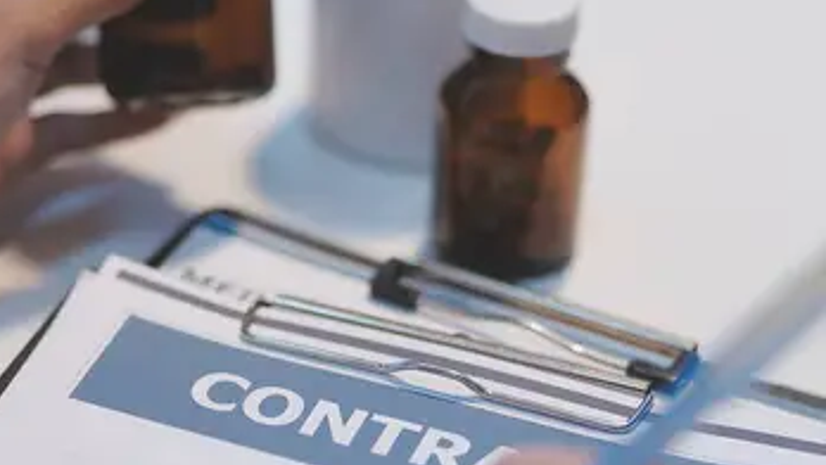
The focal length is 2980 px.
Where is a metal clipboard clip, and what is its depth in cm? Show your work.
Location: (478, 304)
Endpoints: (198, 219), (691, 366)
Apparent size = √((691 − 198)² + (366 − 219)²) = 514 px
Real size ≈ 13.1 cm
Distance = focal length × real size / apparent size = 2980 × 13.1 / 514 = 75.9 cm
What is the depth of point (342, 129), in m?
0.831
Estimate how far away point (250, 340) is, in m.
0.731
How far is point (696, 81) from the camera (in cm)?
85.7
